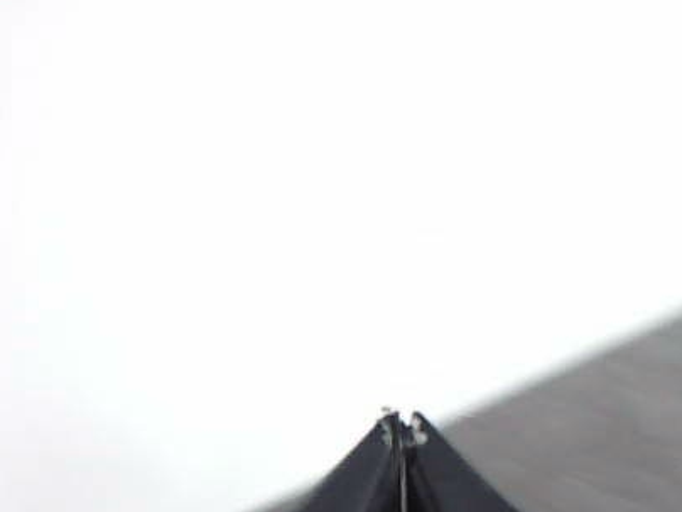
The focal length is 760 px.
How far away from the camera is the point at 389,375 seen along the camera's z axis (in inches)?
35.16

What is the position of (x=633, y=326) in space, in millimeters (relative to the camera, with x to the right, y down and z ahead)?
(424, 103, 1080)

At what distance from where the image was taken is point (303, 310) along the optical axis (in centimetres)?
81.6

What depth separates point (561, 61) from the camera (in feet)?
2.98

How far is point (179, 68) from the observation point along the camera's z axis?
27.85 inches

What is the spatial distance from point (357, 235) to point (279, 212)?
0.10 m

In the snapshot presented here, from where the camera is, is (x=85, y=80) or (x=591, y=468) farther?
(x=591, y=468)

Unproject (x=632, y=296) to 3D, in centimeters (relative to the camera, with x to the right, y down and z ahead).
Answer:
(41.4, 5.7, 106.1)

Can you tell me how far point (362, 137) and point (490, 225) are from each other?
209mm

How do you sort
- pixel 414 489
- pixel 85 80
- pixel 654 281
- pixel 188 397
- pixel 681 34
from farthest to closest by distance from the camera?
pixel 654 281
pixel 681 34
pixel 188 397
pixel 85 80
pixel 414 489

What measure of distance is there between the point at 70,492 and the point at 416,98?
52.3cm

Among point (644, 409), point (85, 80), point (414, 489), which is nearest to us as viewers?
point (414, 489)

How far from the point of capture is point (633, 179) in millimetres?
1008

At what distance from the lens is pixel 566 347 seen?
3.364 feet

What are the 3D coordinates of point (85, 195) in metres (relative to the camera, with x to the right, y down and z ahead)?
(-0.221, -0.052, 0.693)

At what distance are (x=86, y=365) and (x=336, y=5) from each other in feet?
1.37

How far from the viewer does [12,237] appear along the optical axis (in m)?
0.67

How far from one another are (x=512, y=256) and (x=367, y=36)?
0.33 metres

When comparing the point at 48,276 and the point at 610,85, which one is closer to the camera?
the point at 48,276

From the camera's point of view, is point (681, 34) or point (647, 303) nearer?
point (681, 34)

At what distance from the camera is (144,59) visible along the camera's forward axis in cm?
69.3

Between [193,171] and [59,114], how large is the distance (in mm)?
121

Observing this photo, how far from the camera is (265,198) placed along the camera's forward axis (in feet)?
2.53
